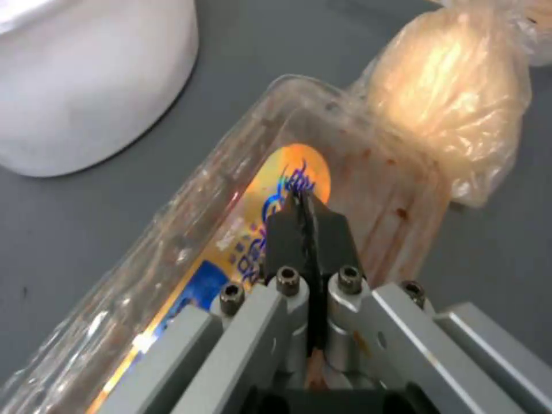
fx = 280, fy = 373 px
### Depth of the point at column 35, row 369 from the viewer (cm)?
About 14.6 centimeters

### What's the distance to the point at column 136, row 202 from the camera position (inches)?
About 7.4 inches

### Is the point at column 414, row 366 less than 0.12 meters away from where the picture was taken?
Yes

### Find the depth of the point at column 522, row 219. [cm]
About 14.0 centimeters

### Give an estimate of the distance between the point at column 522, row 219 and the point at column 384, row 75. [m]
About 0.088 meters

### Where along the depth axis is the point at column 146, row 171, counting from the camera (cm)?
About 19.7 centimeters

